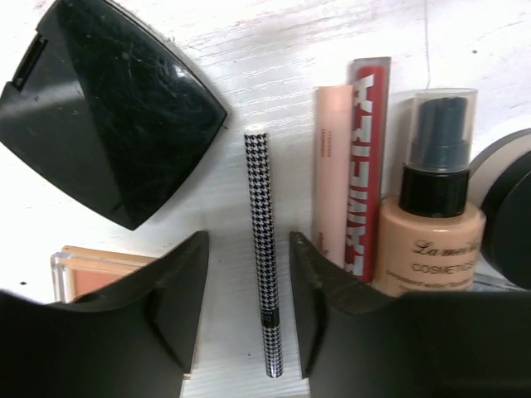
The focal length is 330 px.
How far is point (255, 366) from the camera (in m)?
0.180
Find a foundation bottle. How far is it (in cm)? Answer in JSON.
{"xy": [430, 231], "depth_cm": 11.0}
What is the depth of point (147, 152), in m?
0.116
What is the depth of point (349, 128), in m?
0.121
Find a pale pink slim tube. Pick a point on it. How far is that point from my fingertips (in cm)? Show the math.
Where the fingertips would meet: at (247, 238), depth ≈ 14.9 cm
Pale pink slim tube: at (334, 99), depth ≈ 11.8 cm
Ahead = object depth - fingertip depth = 11.8 - 14.9 = -3.1 cm
Right of the fingertips ≈ 3.3 cm
Down from the fingertips ≈ -5.4 cm
Total distance = √(ahead² + right² + down²) = √((-3.1)² + 3.3² + (-5.4)²) = 7.0 cm
